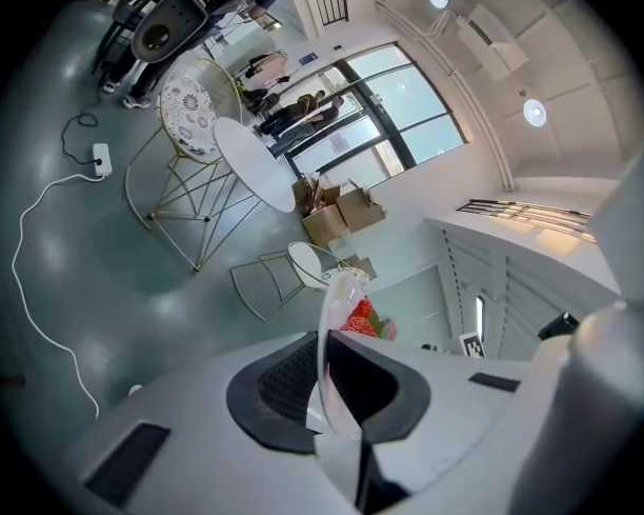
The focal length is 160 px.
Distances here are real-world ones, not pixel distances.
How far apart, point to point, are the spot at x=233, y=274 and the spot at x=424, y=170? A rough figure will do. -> 4.1 m
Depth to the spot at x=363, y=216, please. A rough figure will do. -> 3.0 m
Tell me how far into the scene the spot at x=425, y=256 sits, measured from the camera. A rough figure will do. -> 3.5 m
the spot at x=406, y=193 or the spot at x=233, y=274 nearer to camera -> the spot at x=233, y=274
